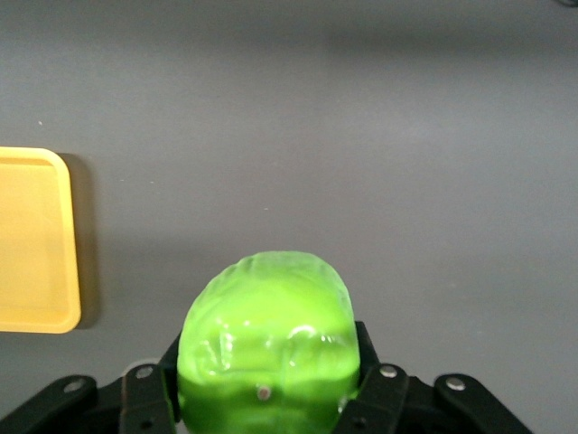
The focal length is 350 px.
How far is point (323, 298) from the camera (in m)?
0.123
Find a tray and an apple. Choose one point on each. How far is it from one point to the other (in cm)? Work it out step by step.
Tray: at (32, 240), depth ~ 51.2 cm
Apple: at (269, 348), depth ~ 11.1 cm
Difference across the image ~ 37.7 cm
Depth difference = 51.2 - 11.1 = 40.1 cm
Distance = sqrt(difference across the image**2 + depth difference**2) = sqrt(37.7**2 + 40.1**2) = 55.0 cm
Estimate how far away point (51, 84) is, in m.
0.473
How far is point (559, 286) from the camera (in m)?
0.504
